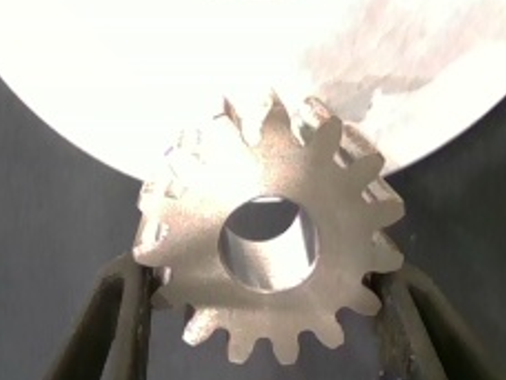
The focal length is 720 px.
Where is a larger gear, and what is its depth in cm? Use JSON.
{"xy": [267, 287], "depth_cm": 11.5}
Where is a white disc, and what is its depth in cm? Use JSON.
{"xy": [409, 38], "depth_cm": 14.8}
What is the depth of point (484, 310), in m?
0.182
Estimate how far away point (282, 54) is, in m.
0.152
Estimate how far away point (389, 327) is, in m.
0.110
